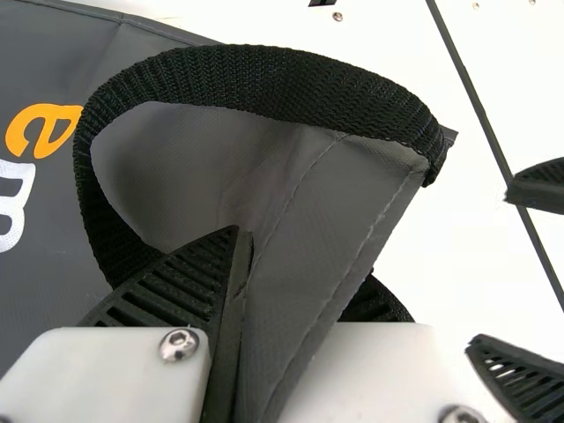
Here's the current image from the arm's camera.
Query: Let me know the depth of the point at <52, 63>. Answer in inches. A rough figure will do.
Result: about 13 in
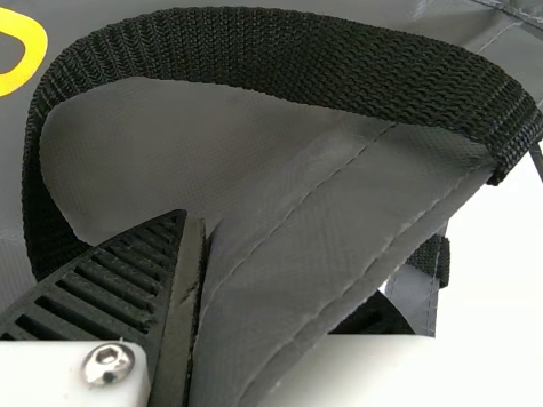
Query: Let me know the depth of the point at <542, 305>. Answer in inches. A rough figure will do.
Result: about 18 in
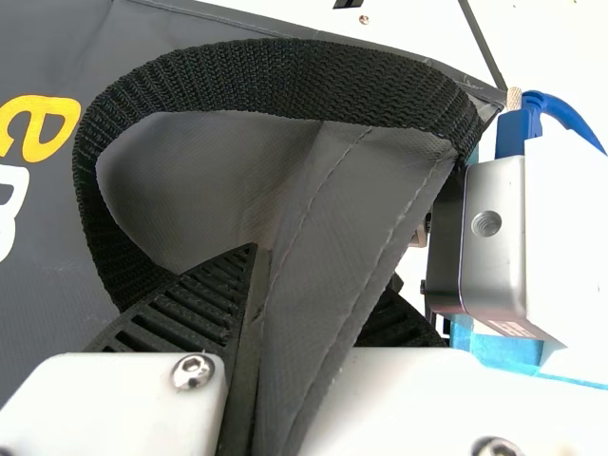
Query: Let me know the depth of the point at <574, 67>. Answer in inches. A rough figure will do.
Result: about 21 in
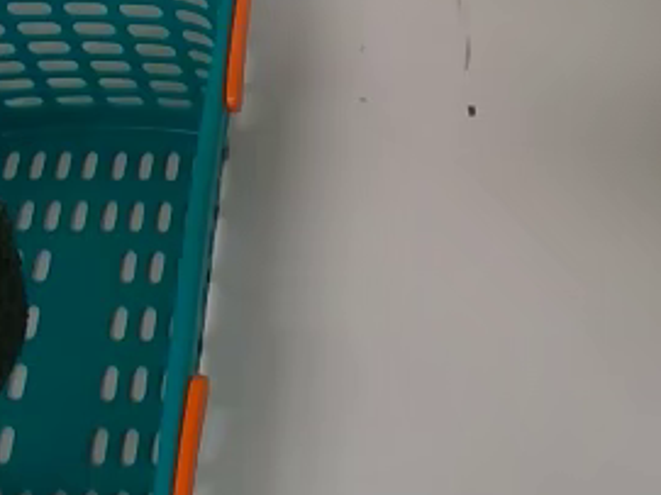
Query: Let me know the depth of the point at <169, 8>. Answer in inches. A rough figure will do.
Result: about 22 in
